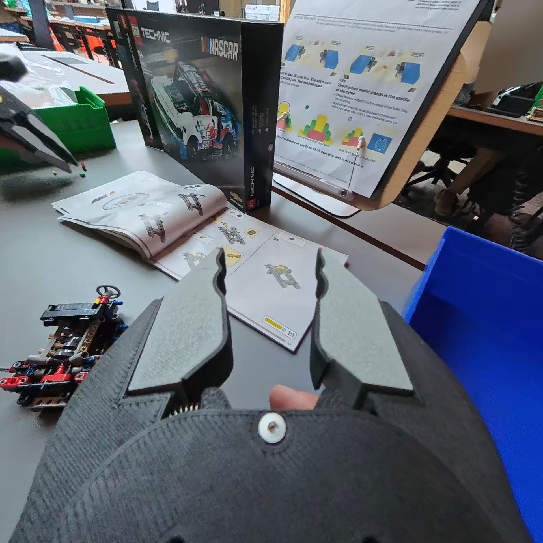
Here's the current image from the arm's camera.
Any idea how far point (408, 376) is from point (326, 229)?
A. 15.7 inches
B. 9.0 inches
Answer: A
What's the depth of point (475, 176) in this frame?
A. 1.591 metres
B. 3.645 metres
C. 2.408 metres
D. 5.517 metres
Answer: A
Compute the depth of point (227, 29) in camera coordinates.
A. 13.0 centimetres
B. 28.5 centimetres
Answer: B
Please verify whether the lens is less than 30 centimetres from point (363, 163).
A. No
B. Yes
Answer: A
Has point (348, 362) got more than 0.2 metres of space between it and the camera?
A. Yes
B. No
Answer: B
